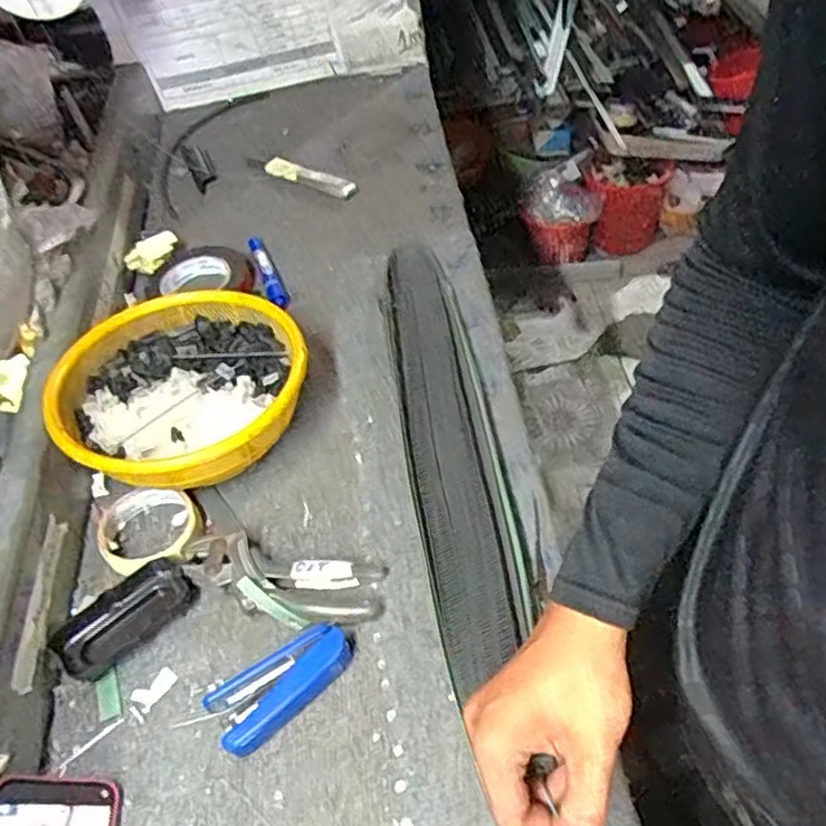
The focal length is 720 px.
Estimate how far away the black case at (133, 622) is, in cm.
59.1
